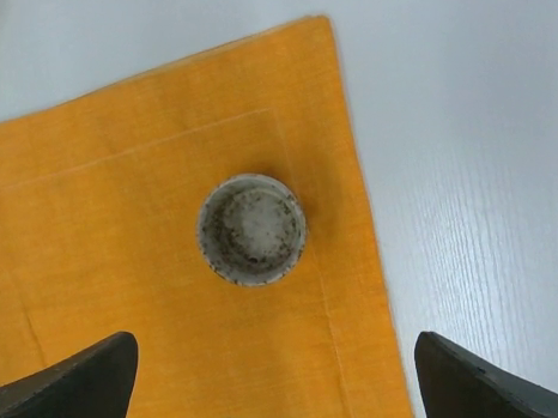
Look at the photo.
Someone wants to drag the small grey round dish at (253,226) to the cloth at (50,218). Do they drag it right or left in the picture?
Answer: left
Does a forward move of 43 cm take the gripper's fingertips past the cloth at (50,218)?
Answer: Yes.
